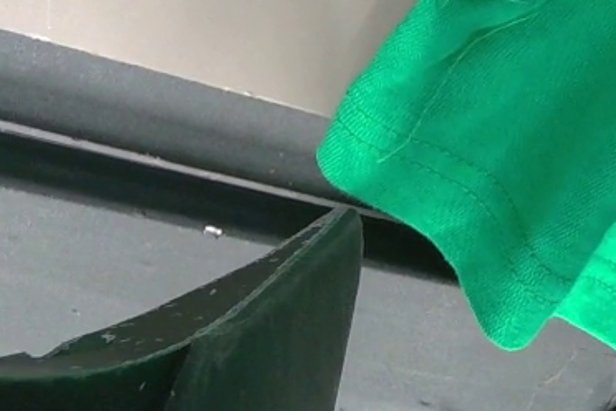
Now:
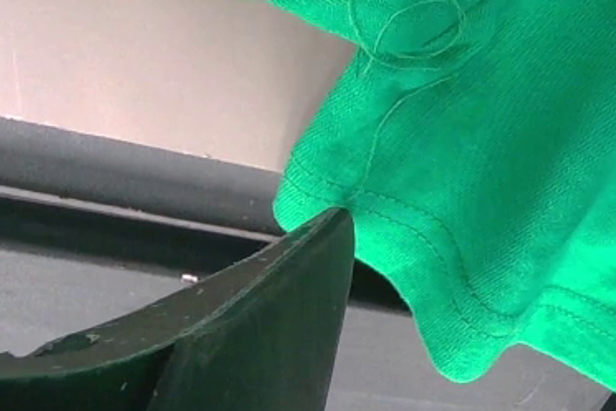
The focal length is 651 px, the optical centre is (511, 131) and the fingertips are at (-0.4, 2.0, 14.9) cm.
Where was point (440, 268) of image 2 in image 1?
[492, 228]
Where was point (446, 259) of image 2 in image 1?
[500, 218]
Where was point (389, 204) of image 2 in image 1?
[443, 158]
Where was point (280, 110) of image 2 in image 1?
[339, 43]
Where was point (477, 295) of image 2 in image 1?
[537, 256]
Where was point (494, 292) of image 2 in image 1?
[556, 252]
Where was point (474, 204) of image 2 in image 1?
[535, 160]
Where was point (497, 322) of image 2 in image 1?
[555, 285]
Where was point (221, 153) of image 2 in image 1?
[264, 91]
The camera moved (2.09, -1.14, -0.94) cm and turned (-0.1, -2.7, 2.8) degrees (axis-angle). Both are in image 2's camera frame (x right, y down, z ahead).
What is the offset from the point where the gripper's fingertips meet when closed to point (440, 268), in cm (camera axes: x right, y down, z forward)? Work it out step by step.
Match in image 1: (492, 228)
Lens distortion: small
Corrected for the turn = (492, 228) rotated by (0.1, 2.7, -2.8) degrees = (527, 227)
Disparity in x = 527 − 440 = 87 px
Pixels from centre = 527 − 511 = 16 px
Depth = (focal length × move right − pixels from centre × move ahead) ÷ disparity = (651 × 2.09 − 16 × (-0.94)) ÷ 87 = (1360.59 − (-15.04)) ÷ 87 = 1375.63 ÷ 87 = 15.8 cm
Right of the camera = (x − centre x) × depth ÷ focal length = (440 − 511) × 15.8 ÷ 651 = -1.7 cm
Down from the camera = (y − centre y) × depth ÷ focal length = (268 − 131) × 15.8 ÷ 651 = 3.3 cm
Offset = (right, down, depth) − fingertips = (-1.7, 3.3, 15.8) − (-0.4, 2.0, 14.9) = (-1.3, 1.3, 0.9) cm
Between the fingers? maybe
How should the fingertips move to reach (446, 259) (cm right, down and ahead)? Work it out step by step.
Match in image 1: (500, 218)
Lens distortion: small
Corrected for the turn = (500, 218) rotated by (0.1, 2.7, -2.8) degrees = (535, 217)
Disparity in x = 535 − 446 = 89 px
Pixels from centre = 535 − 511 = 24 px
Depth = (focal length × move right − pixels from centre × move ahead) ÷ disparity = (651 × 2.09 − 24 × (-0.94)) ÷ 89 = (1360.59 − (-22.56)) ÷ 89 = 1383.15 ÷ 89 = 15.5 cm
Right of the camera = (x − centre x) × depth ÷ focal length = (446 − 511) × 15.5 ÷ 651 = -1.5 cm
Down from the camera = (y − centre y) × depth ÷ focal length = (259 − 131) × 15.5 ÷ 651 = 3.0 cm
Offset = (right, down, depth) − fingertips = (-1.5, 3.0, 15.5) − (-0.4, 2.0, 14.9) = (-1.1, 1.0, 0.6) cm
Between the fingers? maybe
